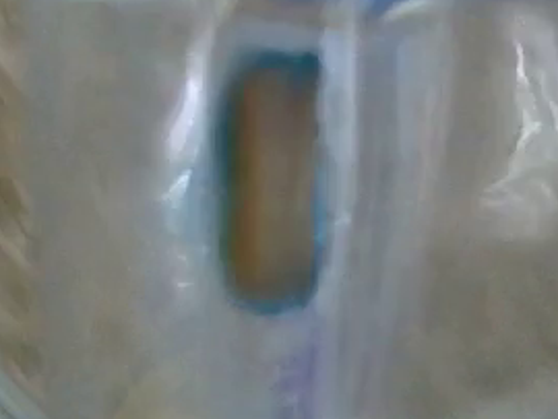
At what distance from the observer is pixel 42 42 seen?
426 millimetres

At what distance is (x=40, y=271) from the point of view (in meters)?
0.586

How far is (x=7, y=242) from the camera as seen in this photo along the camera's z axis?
0.583 meters

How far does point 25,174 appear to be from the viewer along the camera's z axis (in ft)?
1.701

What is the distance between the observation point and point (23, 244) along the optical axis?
574mm

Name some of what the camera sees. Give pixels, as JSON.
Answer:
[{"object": "clear plastic bottle", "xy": [439, 351]}]

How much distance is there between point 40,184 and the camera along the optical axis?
0.517 metres
